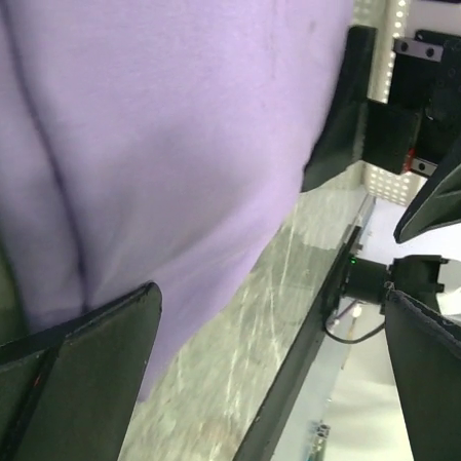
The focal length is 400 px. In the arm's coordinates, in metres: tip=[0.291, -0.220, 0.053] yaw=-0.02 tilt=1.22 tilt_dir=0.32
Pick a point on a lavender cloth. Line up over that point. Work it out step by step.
Lavender cloth: at (143, 132)
Going straight down, the gripper lands at: (183, 274)
Offset right in the picture ≈ -0.016 m
Offset up in the picture ≈ 0.062 m
Picture right, in the arm's axes = (cos(yaw), sin(yaw)) = (cos(-0.02), sin(-0.02)) = (1.000, -0.020)
Picture up, in the arm's axes = (-sin(yaw), cos(yaw)) = (0.020, 1.000)
Move = offset right · picture right + offset up · picture up = -0.016 · (1.000, -0.020) + 0.062 · (0.020, 1.000) = (-0.015, 0.062) m
Target = tip + move = (0.291, -0.220) + (-0.015, 0.062) = (0.276, -0.158) m
Length of the move = √((-0.015)² + 0.062²) = 0.064 m
Lined up before the move (within 0.02 m)? 0.064 ≥ 0.02, so no
